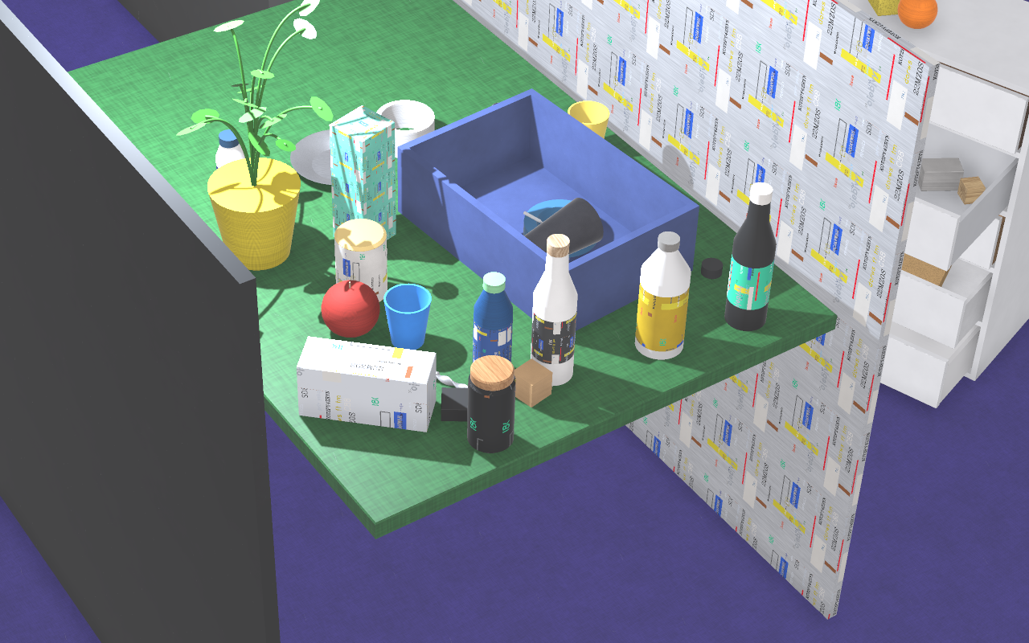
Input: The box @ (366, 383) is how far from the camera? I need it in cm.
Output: 275 cm.
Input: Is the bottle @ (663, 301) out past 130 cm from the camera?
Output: Yes.
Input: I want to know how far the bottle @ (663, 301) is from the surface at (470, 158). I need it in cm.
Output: 49 cm.
